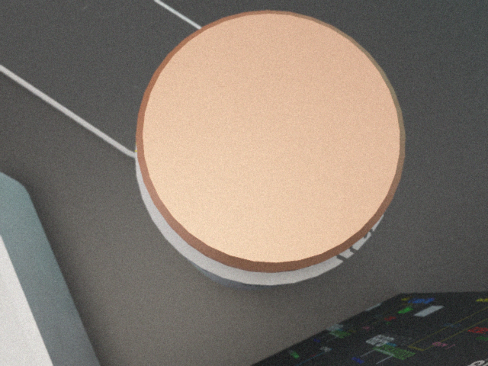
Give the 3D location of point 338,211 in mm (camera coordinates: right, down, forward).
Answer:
(23, 7, 142)

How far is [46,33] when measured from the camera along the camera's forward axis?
302 millimetres

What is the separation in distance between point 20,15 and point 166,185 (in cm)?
20.9

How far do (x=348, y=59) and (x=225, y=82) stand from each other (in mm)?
32

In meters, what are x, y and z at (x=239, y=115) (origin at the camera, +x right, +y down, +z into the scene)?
(-0.001, -0.017, 0.146)

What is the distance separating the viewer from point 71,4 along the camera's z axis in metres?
0.306

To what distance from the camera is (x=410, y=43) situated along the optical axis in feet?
1.036

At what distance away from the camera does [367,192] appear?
0.143 meters

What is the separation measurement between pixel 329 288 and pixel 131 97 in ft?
0.456

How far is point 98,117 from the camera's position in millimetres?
294

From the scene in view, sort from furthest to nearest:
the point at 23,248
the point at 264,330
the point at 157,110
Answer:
the point at 264,330, the point at 23,248, the point at 157,110

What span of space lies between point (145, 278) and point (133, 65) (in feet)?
0.358

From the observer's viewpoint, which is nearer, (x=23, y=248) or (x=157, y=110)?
(x=157, y=110)

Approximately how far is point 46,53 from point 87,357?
0.504 feet

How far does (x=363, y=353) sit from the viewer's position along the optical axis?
18.6cm

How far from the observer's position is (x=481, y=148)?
0.306 meters

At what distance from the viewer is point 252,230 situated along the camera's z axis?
140mm

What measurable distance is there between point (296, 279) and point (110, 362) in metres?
0.157

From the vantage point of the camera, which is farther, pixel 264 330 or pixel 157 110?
pixel 264 330

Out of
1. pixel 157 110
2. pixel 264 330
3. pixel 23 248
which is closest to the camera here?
pixel 157 110

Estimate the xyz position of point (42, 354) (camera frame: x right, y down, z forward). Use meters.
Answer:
(-0.075, 0.064, 0.216)

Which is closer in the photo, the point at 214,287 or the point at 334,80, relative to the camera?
the point at 334,80

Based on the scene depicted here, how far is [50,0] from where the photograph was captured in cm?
30.6
